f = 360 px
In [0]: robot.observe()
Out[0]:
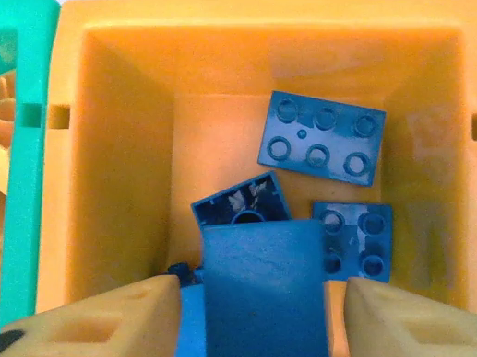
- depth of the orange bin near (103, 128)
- 112 millimetres
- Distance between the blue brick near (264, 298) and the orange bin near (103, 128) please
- 70 millimetres
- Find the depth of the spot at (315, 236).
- 86 millimetres
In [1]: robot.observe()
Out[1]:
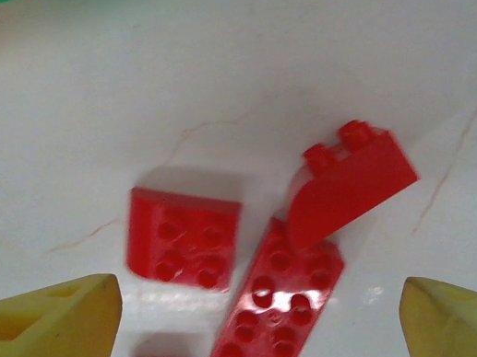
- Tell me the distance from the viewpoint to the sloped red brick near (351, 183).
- 117 millimetres
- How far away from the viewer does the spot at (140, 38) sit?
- 145 millimetres
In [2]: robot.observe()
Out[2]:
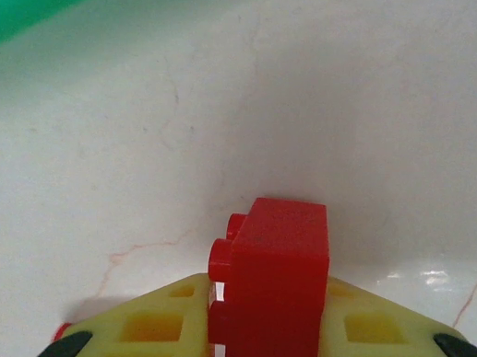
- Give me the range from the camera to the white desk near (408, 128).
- 92 millimetres
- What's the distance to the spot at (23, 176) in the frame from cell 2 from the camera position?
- 116 millimetres
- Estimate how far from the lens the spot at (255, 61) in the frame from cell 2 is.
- 94 millimetres
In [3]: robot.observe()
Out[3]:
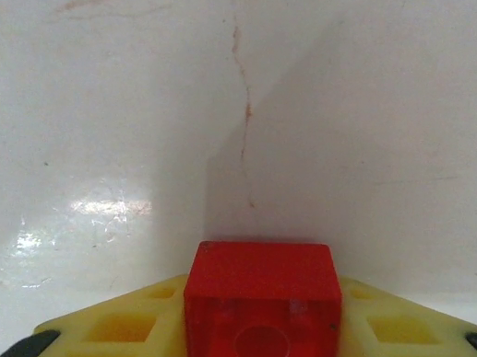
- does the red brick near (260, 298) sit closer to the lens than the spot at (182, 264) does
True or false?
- True
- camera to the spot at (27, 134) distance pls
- 88 millimetres
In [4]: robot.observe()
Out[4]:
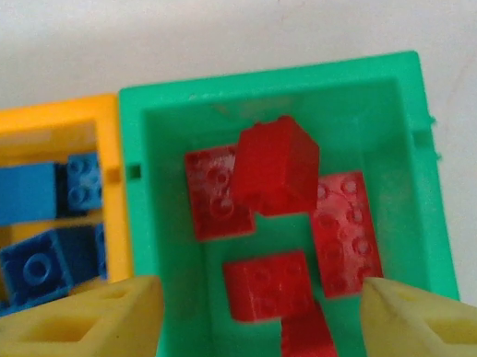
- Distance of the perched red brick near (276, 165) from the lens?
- 165 millimetres
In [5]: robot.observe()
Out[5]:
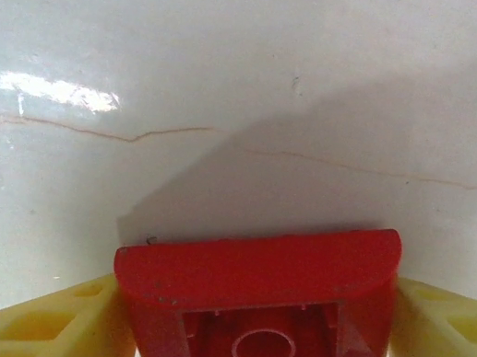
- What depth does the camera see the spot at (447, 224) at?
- 86 millimetres
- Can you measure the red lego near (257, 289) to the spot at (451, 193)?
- 50 millimetres
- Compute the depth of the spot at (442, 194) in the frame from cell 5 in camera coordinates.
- 82 millimetres
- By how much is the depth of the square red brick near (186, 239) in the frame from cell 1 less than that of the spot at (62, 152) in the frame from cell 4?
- 68 millimetres
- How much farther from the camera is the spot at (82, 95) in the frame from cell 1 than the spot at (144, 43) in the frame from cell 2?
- 54 millimetres
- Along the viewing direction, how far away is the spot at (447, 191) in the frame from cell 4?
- 202 millimetres
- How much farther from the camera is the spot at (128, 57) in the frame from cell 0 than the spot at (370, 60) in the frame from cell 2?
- 30 millimetres
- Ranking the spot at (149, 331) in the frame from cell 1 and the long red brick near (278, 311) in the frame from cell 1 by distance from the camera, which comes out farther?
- The spot at (149, 331) in the frame from cell 1
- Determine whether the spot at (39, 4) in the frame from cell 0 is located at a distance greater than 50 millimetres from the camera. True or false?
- True
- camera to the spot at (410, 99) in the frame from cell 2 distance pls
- 90 millimetres
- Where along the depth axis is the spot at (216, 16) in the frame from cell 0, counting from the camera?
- 95 millimetres
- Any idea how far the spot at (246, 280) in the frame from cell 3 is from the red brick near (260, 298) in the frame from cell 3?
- 6 millimetres
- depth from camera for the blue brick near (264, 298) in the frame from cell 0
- 88 millimetres
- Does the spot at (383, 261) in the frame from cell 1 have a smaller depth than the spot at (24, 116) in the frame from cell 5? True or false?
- False
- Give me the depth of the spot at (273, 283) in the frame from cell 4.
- 188 millimetres
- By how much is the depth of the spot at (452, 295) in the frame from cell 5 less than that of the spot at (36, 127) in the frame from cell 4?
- 75 millimetres
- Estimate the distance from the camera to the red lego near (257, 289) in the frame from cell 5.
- 72 millimetres
